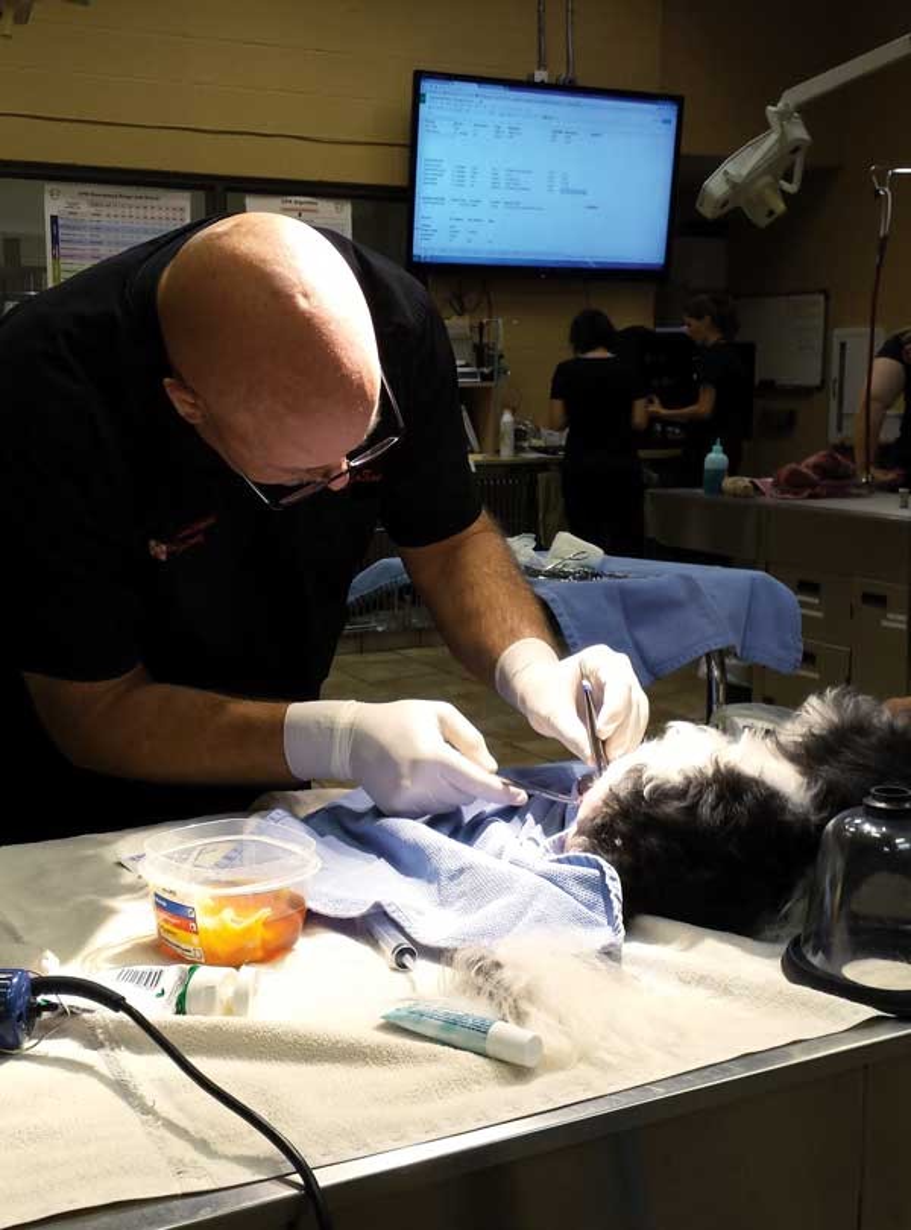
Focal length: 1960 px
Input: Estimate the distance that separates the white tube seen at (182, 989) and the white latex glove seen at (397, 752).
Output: 0.33 meters
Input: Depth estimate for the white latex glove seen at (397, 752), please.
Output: 1.67 meters
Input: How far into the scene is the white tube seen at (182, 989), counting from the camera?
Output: 1.42 meters
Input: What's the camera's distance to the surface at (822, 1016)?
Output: 1.41 meters
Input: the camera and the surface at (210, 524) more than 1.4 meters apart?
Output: Yep
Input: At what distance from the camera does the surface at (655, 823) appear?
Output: 1.56 meters
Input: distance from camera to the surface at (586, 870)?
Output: 1.53 meters
